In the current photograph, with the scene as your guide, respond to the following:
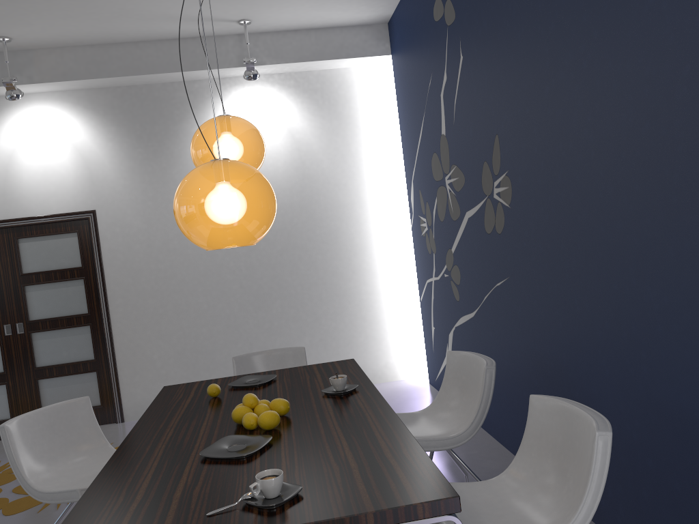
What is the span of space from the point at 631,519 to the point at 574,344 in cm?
79

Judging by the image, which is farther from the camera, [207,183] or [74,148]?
[74,148]

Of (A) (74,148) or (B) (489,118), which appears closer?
(B) (489,118)

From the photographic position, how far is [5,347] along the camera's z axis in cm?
570

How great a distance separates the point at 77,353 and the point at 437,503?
5.06 metres

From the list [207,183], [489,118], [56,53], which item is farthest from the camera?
[56,53]

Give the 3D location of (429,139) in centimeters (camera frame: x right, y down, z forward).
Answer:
(65, -99, 488)

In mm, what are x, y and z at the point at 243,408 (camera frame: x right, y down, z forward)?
(-444, 612, 2530)

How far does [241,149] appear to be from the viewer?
2.78 meters

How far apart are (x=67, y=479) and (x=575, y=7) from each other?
3256 mm

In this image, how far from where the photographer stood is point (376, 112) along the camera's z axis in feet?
20.0

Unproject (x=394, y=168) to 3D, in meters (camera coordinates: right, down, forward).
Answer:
(0.45, -0.94, 6.14)

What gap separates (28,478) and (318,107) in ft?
13.8

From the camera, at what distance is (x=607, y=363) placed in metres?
2.63

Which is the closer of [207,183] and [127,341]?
[207,183]

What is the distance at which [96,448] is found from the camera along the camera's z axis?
332 cm

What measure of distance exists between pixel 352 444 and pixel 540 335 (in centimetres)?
154

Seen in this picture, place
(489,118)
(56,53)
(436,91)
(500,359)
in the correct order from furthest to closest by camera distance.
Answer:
1. (56,53)
2. (436,91)
3. (500,359)
4. (489,118)

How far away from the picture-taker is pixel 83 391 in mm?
5821

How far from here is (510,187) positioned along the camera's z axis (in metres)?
3.42

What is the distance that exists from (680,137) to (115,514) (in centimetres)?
214

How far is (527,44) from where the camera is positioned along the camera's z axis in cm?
300

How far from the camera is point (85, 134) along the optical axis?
5731 millimetres
